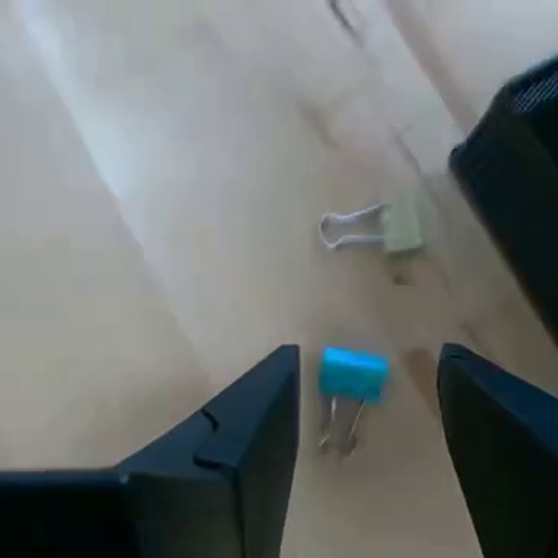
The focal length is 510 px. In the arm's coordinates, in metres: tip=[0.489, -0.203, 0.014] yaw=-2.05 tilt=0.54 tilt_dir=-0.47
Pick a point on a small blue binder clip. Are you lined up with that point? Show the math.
Small blue binder clip: pixel (351, 374)
Going straight down, the gripper lands at: (372, 367)
Offset right in the image ~ -0.005 m
Offset up in the image ~ -0.001 m
Image right, in the arm's axes = (cos(yaw), sin(yaw)) = (cos(-2.05), sin(-2.05)) = (-0.461, -0.887)
Image up, in the arm's axes = (-sin(yaw), cos(yaw)) = (0.887, -0.461)
Move = offset right * image right + offset up * image up = -0.005 * (-0.461, -0.887) + (-0.001) * (0.887, -0.461) = (0.001, 0.005) m
Target = tip + move = (0.489, -0.203) + (0.001, 0.005) = (0.490, -0.198) m
Distance to move = sqrt(0.001**2 + 0.005**2) = 0.005 m
Lined up (within 0.02 m)? 0.005 < 0.02, so yes
